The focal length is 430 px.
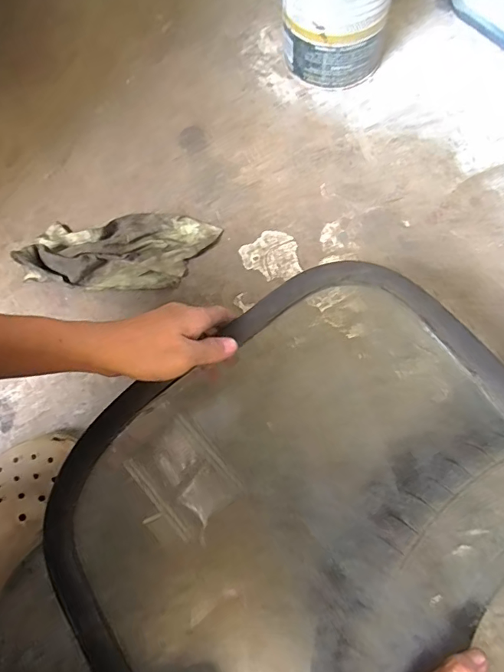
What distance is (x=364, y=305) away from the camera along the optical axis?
22.73 inches

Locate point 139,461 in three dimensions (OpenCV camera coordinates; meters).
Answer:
(-0.136, 0.153, 0.522)

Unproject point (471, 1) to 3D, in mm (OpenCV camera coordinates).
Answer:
(359, -544, 692)

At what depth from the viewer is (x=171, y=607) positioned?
18.70 inches

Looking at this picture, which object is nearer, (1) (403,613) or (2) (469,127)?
(1) (403,613)

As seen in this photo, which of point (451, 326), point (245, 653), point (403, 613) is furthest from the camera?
point (245, 653)

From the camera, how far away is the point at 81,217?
2.175 feet

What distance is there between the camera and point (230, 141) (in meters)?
0.694

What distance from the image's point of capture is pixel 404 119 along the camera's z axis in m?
0.676

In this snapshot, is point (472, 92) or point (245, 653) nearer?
point (245, 653)

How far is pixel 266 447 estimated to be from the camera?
0.534 meters

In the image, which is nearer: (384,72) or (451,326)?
(451,326)

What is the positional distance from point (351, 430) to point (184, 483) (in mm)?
215

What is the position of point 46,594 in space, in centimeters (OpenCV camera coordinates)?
(-23.5, 29.7, 49.6)

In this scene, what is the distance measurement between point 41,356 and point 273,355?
31.1cm

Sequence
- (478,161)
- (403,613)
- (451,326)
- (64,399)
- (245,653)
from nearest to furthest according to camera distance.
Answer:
(403,613) → (451,326) → (245,653) → (64,399) → (478,161)

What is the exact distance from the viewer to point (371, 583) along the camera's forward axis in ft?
1.042

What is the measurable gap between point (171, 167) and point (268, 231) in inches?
7.70

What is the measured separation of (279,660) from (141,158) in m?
0.702

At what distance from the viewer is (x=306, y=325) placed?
0.570m

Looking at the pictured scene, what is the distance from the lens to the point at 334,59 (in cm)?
65.9

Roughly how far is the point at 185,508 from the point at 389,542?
26.7 cm

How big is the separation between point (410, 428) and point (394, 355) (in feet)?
0.316
